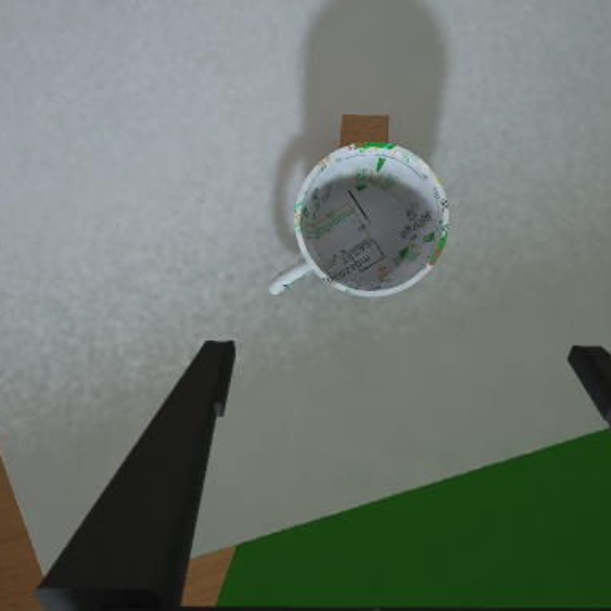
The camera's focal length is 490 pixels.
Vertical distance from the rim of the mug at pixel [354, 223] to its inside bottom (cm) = 9.0
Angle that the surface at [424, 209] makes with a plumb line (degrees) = 3
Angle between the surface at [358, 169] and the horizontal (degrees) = 86
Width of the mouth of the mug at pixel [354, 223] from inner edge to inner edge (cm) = 9.0
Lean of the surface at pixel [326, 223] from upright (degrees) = 90
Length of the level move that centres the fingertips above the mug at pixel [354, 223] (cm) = 6.1
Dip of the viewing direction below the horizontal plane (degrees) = 86
